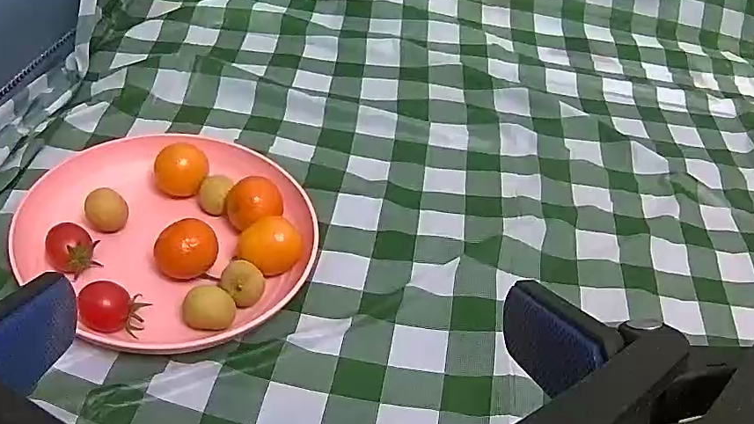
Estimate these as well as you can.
> Please work out how wide the orange at column 186, row 247 is.
A. 2.2 centimeters B. 4.0 centimeters
B. 4.0 centimeters
> Which is further off, the plate at column 53, row 208 or the tomato at column 107, row 306?
A. the plate B. the tomato
A. the plate
